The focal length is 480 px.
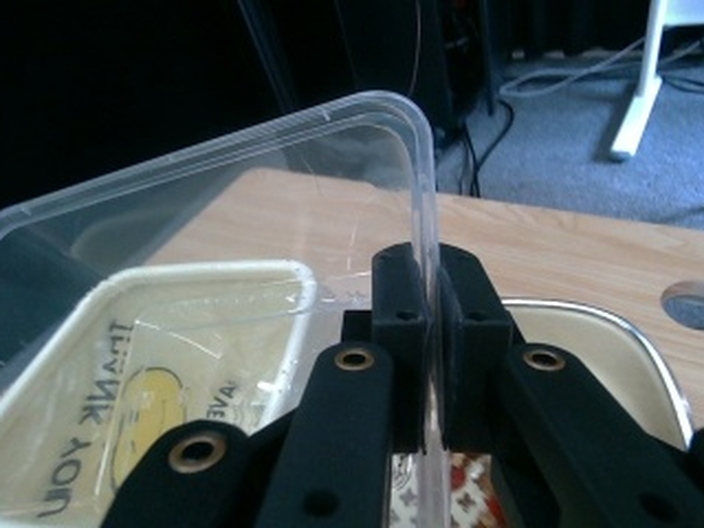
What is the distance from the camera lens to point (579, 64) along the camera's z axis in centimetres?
185.9

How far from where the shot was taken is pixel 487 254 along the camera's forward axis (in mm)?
443

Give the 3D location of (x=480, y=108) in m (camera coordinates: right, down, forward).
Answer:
(0.504, -0.606, 1.842)

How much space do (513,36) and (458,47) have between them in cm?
53.2

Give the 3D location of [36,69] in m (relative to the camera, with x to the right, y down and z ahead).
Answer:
(-0.717, -0.444, 1.113)

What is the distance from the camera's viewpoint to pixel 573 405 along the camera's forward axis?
6.0 centimetres

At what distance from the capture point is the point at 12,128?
3.621 ft

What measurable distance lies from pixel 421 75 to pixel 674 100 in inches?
34.12

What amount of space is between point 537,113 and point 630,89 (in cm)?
33.1

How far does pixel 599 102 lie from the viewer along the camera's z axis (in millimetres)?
1654

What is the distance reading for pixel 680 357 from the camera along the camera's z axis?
1.055 ft

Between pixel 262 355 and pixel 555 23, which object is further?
pixel 555 23

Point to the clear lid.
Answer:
(238,199)

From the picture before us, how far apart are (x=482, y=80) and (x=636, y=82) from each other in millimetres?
556

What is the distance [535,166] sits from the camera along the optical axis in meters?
1.504

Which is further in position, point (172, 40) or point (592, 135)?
point (592, 135)

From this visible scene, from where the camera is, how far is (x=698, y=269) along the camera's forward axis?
368 mm

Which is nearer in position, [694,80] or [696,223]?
[696,223]
